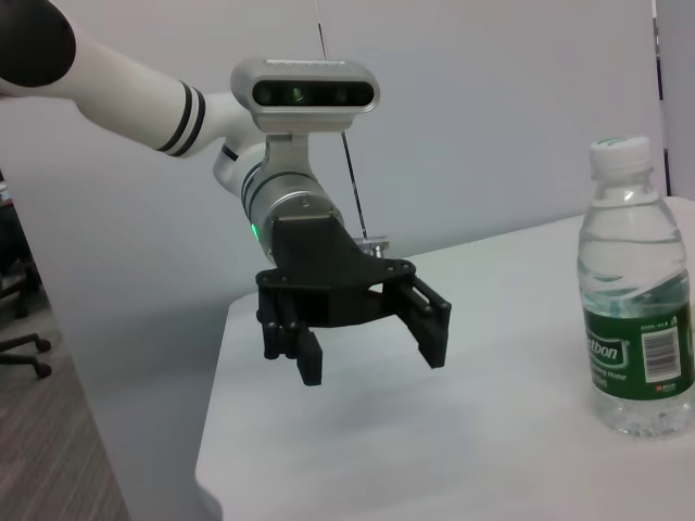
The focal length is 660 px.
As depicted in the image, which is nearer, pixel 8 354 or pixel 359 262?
pixel 359 262

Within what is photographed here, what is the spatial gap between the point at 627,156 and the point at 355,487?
254mm

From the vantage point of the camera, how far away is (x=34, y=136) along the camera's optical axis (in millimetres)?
754

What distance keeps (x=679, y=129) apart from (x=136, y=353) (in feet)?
2.409

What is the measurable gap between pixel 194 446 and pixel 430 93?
0.557 m

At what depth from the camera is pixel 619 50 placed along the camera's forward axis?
0.813m

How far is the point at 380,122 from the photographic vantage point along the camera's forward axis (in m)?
0.829

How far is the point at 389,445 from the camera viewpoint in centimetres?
45.3

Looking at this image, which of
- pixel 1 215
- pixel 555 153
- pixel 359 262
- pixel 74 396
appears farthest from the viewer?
pixel 1 215

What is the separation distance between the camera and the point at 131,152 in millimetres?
774

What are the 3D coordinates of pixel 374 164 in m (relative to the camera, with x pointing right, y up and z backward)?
(0.025, 0.126, -0.844)

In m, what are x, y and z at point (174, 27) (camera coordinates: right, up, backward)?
(-0.207, 0.269, -0.760)

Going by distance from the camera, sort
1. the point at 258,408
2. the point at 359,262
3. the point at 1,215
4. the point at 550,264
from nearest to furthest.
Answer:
the point at 359,262, the point at 258,408, the point at 550,264, the point at 1,215

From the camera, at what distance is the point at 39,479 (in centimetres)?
204.7

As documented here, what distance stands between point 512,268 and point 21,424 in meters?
2.305

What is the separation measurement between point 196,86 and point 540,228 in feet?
1.524

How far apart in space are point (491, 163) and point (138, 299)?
47.9 cm

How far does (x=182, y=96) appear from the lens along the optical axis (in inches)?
19.18

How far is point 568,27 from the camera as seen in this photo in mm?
803

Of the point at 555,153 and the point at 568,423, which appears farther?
the point at 555,153

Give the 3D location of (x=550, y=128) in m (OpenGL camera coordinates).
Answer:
(0.247, 0.169, -0.838)

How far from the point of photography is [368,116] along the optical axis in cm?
82.6

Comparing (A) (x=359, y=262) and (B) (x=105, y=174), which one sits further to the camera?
(B) (x=105, y=174)
